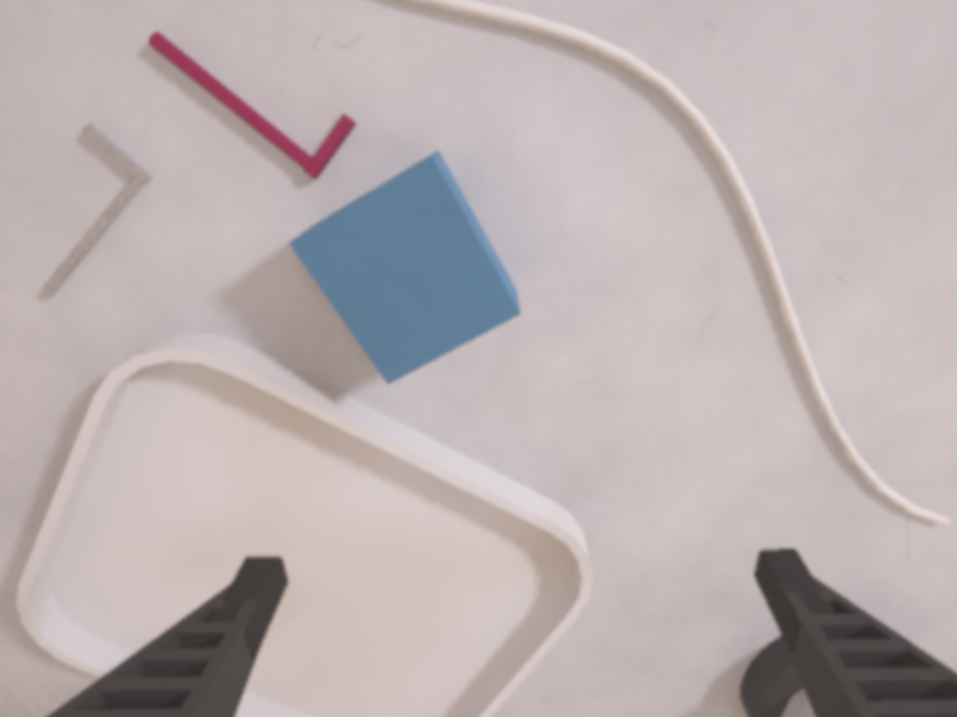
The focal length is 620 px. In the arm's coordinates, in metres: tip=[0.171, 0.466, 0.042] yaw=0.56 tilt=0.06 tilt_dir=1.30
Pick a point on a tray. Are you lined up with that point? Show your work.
Tray: pixel (355, 537)
Spot straight below the gripper: (503, 357)
Gap right in the picture: about -0.068 m
Gap up in the picture: about -0.085 m
Picture right, in the arm's axes = (cos(yaw), sin(yaw)) = (cos(0.56), sin(0.56)) = (0.847, 0.531)
Picture up, in the arm's axes = (-sin(yaw), cos(yaw)) = (-0.531, 0.847)
Move = gap right * picture right + gap up * picture up = -0.068 * (0.847, 0.531) + (-0.085) * (-0.531, 0.847) = (-0.012, -0.108) m
New position = tip + move = (0.171, 0.466) + (-0.012, -0.108) = (0.159, 0.358) m
Distance to move = sqrt((-0.012)^2 + (-0.108)^2) = 0.109 m
Lined up (within 0.02 m)? 0.109 >= 0.02, so no
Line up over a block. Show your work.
Block: pixel (409, 270)
Spot straight below the gripper: (503, 357)
Gap right in the picture: about -0.031 m
Gap up in the picture: about 0.043 m
Picture right, in the arm's axes = (cos(yaw), sin(yaw)) = (cos(0.56), sin(0.56)) = (0.847, 0.531)
Picture up, in the arm's axes = (-sin(yaw), cos(yaw)) = (-0.531, 0.847)
Move = gap right * picture right + gap up * picture up = -0.031 * (0.847, 0.531) + 0.043 * (-0.531, 0.847) = (-0.049, 0.020) m
New position = tip + move = (0.171, 0.466) + (-0.049, 0.020) = (0.122, 0.486) m
Distance to move = sqrt((-0.049)^2 + 0.020^2) = 0.053 m
Lined up before moving (within 0.02 m)? 0.053 >= 0.02, so no
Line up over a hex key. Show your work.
Hex key: pixel (252, 117)
Spot straight below the gripper: (503, 357)
Gap right in the picture: about -0.081 m
Gap up in the picture: about 0.090 m
Picture right, in the arm's axes = (cos(yaw), sin(yaw)) = (cos(0.56), sin(0.56)) = (0.847, 0.531)
Picture up, in the arm's axes = (-sin(yaw), cos(yaw)) = (-0.531, 0.847)
Move = gap right * picture right + gap up * picture up = -0.081 * (0.847, 0.531) + 0.090 * (-0.531, 0.847) = (-0.116, 0.033) m
New position = tip + move = (0.171, 0.466) + (-0.116, 0.033) = (0.055, 0.499) m
Distance to move = sqrt((-0.116)^2 + 0.033^2) = 0.121 m
Lined up before moving (within 0.02 m)? 0.121 >= 0.02, so no
